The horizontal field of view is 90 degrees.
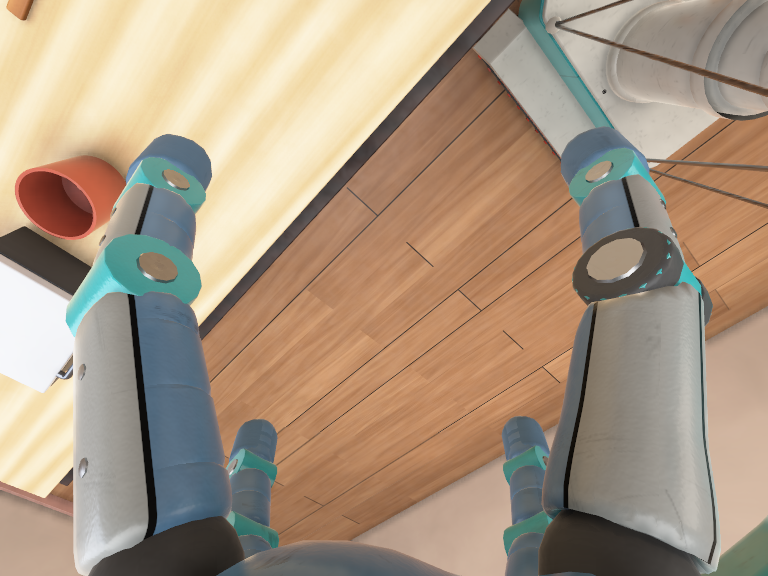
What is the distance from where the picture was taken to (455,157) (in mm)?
1114

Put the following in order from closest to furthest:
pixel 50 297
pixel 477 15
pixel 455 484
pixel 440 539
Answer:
pixel 477 15
pixel 50 297
pixel 440 539
pixel 455 484

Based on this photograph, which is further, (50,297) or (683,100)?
(683,100)

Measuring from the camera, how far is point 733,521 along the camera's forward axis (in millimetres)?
1115

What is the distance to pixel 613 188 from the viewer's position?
0.073 meters

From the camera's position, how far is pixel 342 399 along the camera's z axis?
1627mm

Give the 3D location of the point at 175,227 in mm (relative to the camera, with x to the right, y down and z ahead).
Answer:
(-38, -11, 70)

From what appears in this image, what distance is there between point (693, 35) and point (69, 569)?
117.03 inches

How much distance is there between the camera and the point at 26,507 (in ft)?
6.268

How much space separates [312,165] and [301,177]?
0.017m

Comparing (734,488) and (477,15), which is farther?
(734,488)

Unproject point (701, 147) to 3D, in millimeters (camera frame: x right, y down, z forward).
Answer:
(913, -404, 1102)

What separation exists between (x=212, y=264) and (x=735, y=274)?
165.7 cm

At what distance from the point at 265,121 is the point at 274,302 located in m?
1.062

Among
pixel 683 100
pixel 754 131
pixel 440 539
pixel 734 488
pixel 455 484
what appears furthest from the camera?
pixel 455 484

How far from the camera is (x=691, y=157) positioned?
3.663ft

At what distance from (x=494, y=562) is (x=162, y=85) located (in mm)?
1875

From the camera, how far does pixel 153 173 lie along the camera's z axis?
0.252 ft

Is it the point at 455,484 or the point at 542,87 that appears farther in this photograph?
the point at 455,484

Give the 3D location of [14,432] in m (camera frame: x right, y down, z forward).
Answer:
(-0.579, 0.226, 0.600)

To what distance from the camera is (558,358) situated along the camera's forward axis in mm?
1512

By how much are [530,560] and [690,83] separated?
74.9 centimetres

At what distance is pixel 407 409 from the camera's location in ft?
5.445
